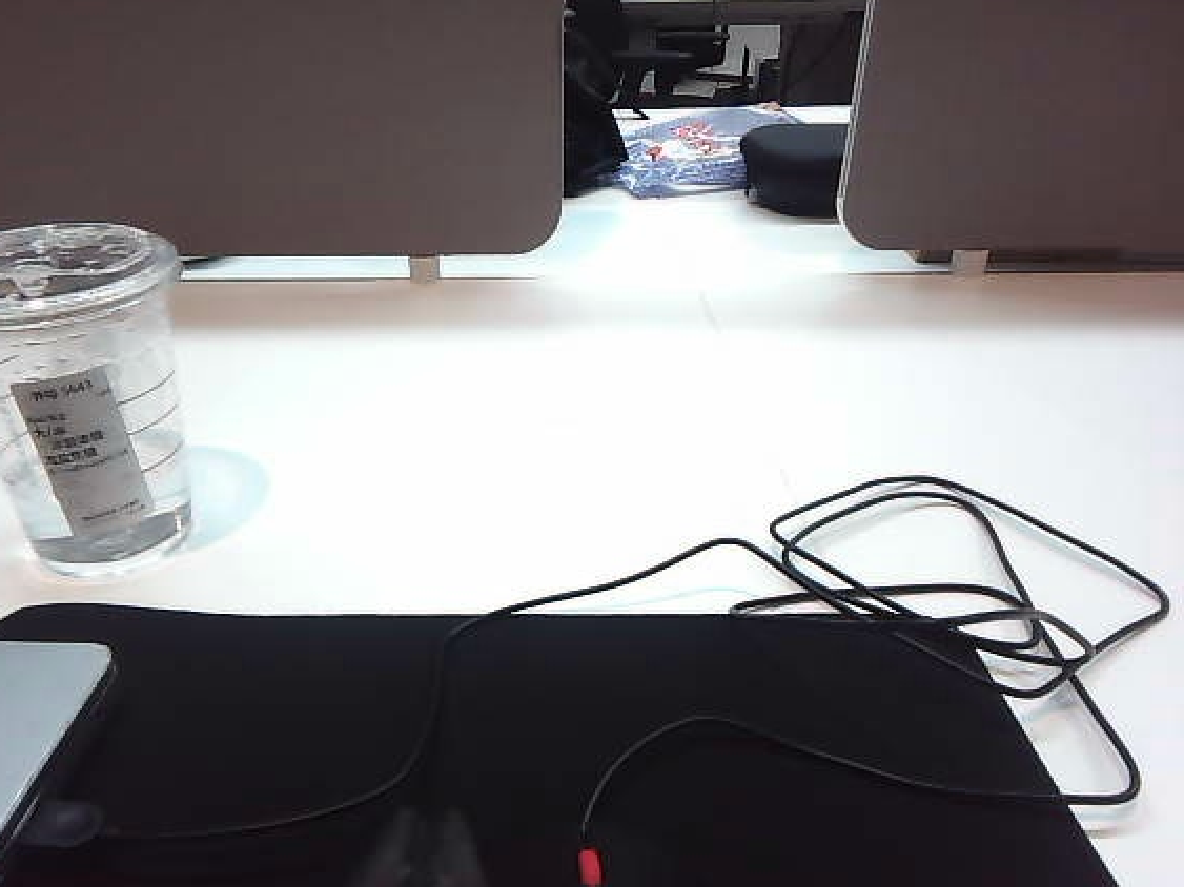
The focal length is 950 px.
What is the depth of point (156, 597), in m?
0.38
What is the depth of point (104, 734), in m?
0.30
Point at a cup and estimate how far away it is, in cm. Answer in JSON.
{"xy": [51, 316], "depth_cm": 32.8}
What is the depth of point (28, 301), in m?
0.33
